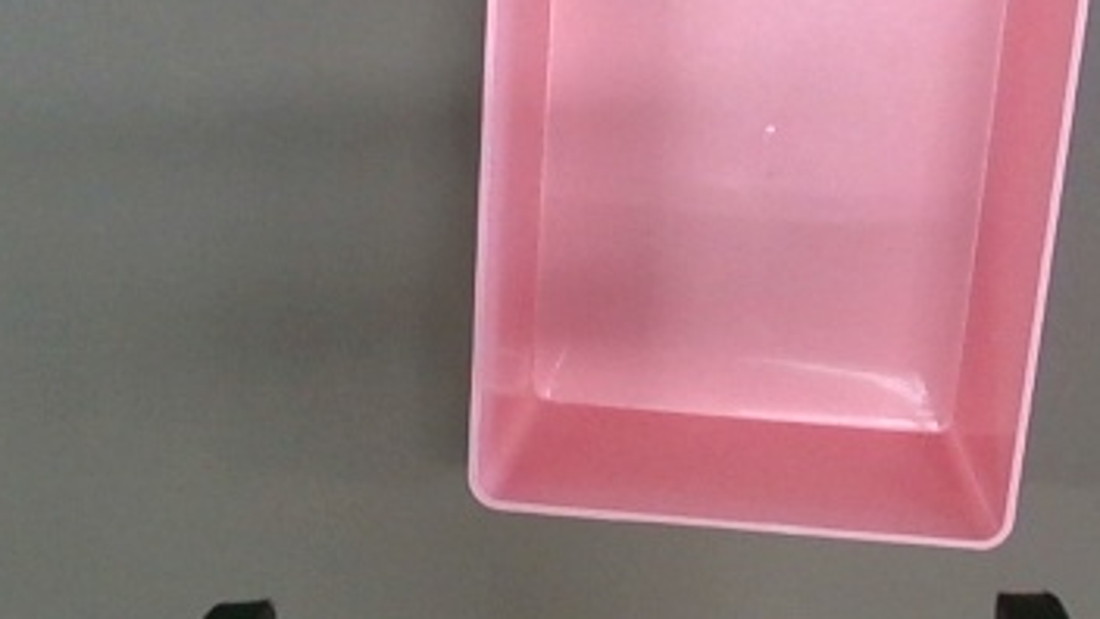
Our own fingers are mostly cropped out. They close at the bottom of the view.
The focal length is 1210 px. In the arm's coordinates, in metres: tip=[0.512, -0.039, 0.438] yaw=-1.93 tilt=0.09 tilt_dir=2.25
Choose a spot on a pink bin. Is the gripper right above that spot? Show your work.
Pink bin: pixel (776, 142)
Spot straight below the gripper: (730, 123)
Gap right in the picture ≈ 0.022 m
Gap up in the picture ≈ -0.009 m
Picture right, in the arm's axes = (cos(yaw), sin(yaw)) = (cos(-1.93), sin(-1.93)) = (-0.352, -0.936)
Picture up, in the arm's axes = (-sin(yaw), cos(yaw)) = (0.936, -0.352)
Move = gap right * picture right + gap up * picture up = 0.022 * (-0.352, -0.936) + (-0.009) * (0.936, -0.352) = (-0.016, -0.017) m
Target = tip + move = (0.512, -0.039) + (-0.016, -0.017) = (0.496, -0.056) m
Length of the move = sqrt((-0.016)^2 + (-0.017)^2) = 0.023 m
Lined up (within 0.02 m)? 0.023 >= 0.02, so no
